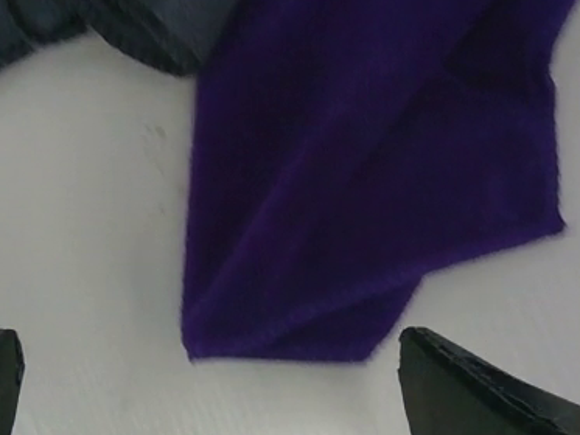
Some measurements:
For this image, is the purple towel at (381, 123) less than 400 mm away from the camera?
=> Yes.
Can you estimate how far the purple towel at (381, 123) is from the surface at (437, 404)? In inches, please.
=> 3.5 in.
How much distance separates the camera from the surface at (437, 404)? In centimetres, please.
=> 12.6 cm.
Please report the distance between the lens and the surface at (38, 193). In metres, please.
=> 0.212 m.
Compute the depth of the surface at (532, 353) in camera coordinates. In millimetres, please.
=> 227 mm.
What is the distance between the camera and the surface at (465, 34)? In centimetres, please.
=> 20.0 cm.
